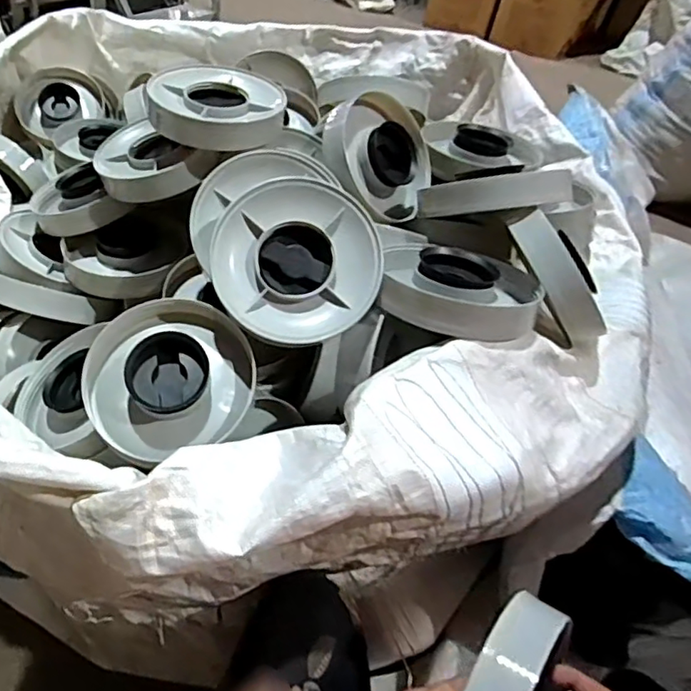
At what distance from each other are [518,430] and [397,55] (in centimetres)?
108.9

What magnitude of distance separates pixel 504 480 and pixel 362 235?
239mm

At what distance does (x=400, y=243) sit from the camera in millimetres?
628

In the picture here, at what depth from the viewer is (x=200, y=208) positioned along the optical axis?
0.543 m

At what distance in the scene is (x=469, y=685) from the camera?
16.25 inches

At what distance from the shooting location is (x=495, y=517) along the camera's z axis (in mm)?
521

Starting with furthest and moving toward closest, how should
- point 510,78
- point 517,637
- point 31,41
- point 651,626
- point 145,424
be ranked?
point 510,78
point 31,41
point 651,626
point 145,424
point 517,637

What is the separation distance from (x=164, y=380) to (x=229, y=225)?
157 mm

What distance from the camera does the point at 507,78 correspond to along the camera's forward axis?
3.793 ft

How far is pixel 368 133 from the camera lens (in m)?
0.660

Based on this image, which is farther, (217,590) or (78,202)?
(78,202)

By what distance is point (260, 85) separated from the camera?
64.6 centimetres

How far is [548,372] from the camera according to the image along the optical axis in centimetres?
58.9

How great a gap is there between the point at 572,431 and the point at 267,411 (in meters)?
0.283

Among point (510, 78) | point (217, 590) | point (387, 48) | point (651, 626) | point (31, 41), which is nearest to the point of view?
point (217, 590)

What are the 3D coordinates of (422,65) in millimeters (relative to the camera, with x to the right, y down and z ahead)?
(162, -641, 1301)

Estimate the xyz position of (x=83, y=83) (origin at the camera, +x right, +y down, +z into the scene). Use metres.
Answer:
(-0.500, -0.504, 0.974)

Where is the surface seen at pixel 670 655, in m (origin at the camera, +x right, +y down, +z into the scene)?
(0.360, 0.351, 0.782)

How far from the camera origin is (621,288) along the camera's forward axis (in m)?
0.793

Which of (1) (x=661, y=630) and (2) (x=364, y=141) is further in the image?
(1) (x=661, y=630)

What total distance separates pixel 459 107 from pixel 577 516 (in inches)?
37.91

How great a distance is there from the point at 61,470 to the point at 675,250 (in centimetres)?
122.9

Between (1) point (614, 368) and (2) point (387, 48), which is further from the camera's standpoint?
(2) point (387, 48)
